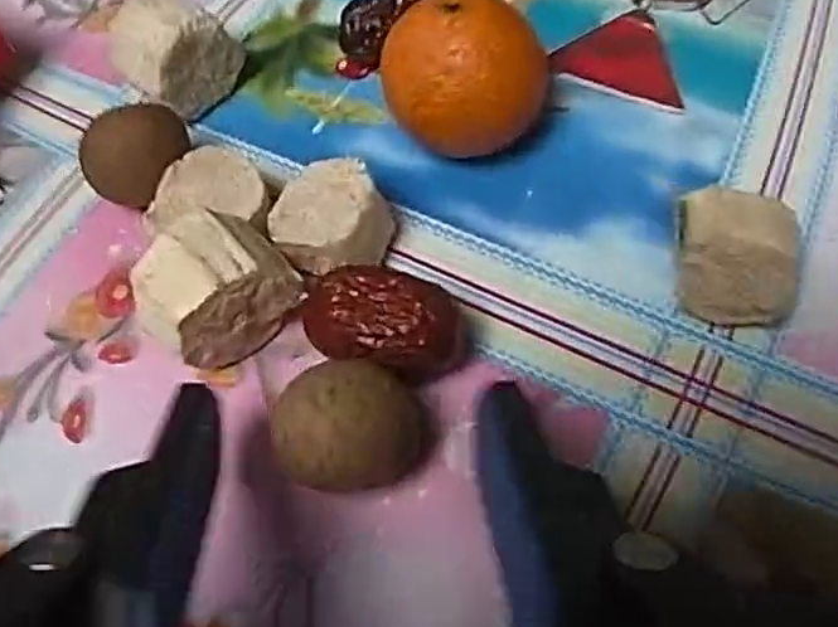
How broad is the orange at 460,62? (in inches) That'd be about 1.2 in.
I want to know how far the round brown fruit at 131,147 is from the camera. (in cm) Maybe 15.8 cm.
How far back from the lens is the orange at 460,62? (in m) 0.140 m.
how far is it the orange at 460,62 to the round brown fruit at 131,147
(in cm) Estimated: 7.0 cm.
